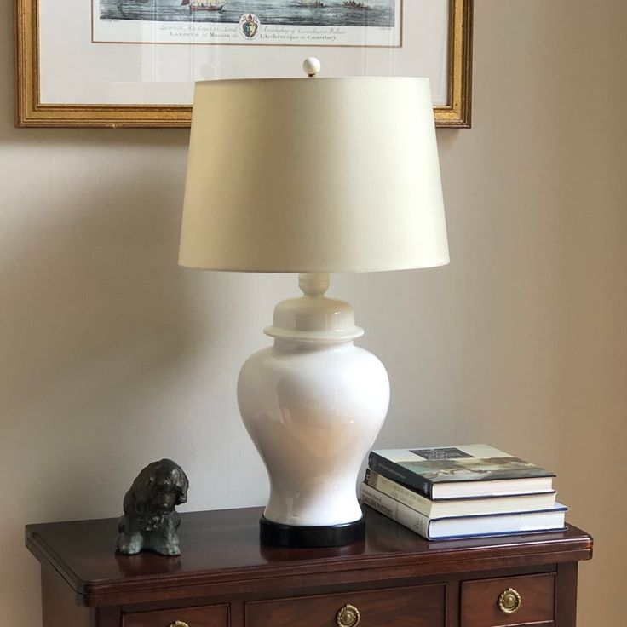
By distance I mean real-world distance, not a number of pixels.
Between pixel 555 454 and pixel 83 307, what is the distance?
0.89 m

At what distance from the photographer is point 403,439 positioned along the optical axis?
6.34 ft

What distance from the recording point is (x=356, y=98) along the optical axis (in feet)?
4.70

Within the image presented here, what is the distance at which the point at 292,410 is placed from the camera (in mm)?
1524

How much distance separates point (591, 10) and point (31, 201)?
1.03m

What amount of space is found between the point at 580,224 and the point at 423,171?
22.4 inches

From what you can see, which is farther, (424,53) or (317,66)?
(424,53)

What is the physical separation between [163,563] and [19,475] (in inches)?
14.2

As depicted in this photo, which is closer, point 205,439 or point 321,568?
point 321,568

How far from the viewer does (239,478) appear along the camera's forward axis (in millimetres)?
1849

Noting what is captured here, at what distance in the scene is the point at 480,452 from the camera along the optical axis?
1798mm

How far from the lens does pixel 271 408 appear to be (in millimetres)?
1539

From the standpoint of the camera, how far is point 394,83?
4.79ft

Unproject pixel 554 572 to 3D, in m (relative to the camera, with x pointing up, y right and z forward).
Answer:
(-0.39, 0.36, 1.65)

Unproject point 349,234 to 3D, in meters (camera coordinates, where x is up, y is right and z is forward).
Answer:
(0.10, 0.05, 1.43)

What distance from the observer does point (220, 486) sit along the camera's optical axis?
6.03ft

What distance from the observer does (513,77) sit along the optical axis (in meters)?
1.91

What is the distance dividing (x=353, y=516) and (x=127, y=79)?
0.76 meters

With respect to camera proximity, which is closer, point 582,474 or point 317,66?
point 317,66

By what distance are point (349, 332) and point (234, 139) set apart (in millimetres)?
331

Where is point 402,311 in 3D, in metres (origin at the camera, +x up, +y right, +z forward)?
(0.00, 0.16, 1.90)
